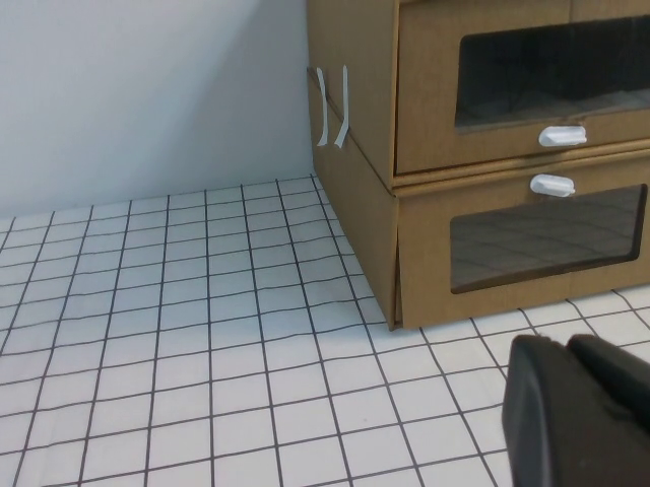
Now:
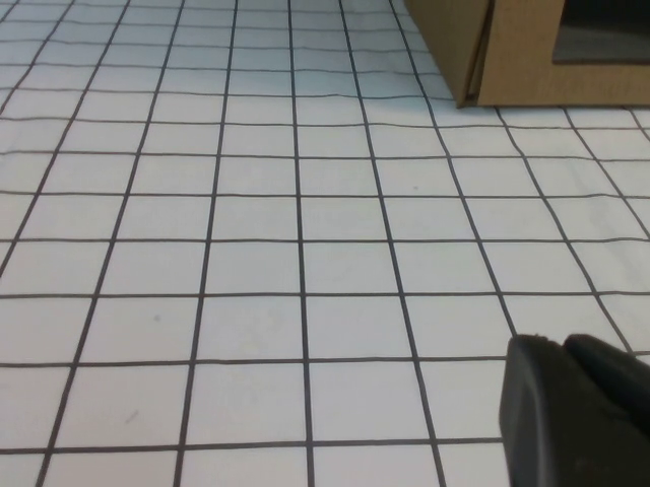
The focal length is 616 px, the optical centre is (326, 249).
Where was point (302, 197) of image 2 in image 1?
[279, 447]
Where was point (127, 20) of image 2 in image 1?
[122, 284]
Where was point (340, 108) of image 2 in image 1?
[300, 347]
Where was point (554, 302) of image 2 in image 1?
out of view
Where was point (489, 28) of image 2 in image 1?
[399, 281]
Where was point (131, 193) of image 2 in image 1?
[149, 468]
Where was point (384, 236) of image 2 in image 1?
[345, 475]
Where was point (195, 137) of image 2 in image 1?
[191, 400]
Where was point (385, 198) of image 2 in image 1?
[342, 435]
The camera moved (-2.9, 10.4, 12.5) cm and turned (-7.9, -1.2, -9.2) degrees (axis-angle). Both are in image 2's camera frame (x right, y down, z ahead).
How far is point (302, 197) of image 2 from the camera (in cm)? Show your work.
In image 1: (279, 447)
Lens distortion: small
Corrected for the turn = (279, 447) rotated by (7.9, 1.2, 9.2) degrees = (270, 348)
Shift in y = 348 - 197 = 151 px
Pixels from centre = 348 - 249 = 99 px
Depth = (focal length * move down - pixels from centre * move ahead) / shift = (616 * 10.4 - 99 * 12.5) / 151 = (6406.4 - 1237.5) / 151 = 5168.9 / 151 = 34.2 cm
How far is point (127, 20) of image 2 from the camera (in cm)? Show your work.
In image 1: (122, 284)
Lens distortion: small
Corrected for the turn = (122, 284) rotated by (7.9, 1.2, 9.2) degrees = (139, 167)
Shift in y = 167 - 20 = 147 px
Pixels from centre = 167 - 249 = -82 px
Depth = (focal length * move down - pixels from centre * move ahead) / shift = (616 * 10.4 - (-82) * 12.5) / 147 = (6406.4 - (-1025)) / 147 = 7431.4 / 147 = 50.6 cm
